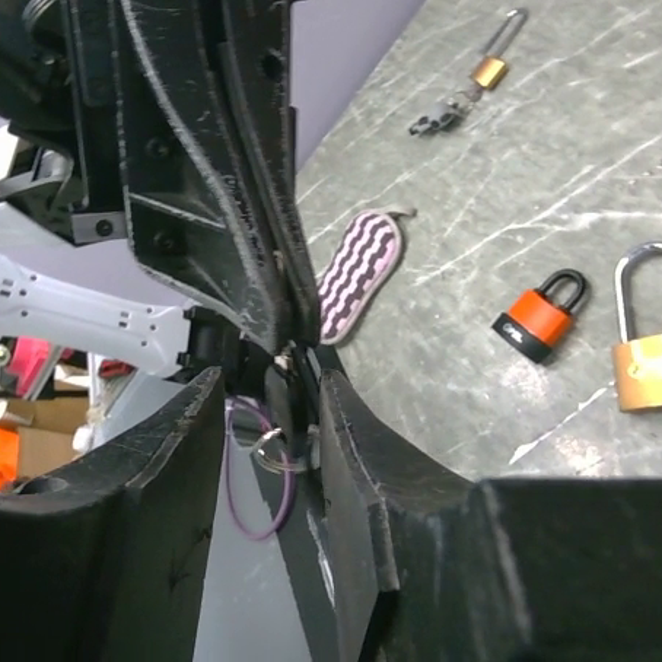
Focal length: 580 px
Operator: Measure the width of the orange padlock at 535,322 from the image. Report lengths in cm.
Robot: Around 3.9cm.
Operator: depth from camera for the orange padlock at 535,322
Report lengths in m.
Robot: Around 0.423m.
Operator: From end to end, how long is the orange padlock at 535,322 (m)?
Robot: Around 0.071m.
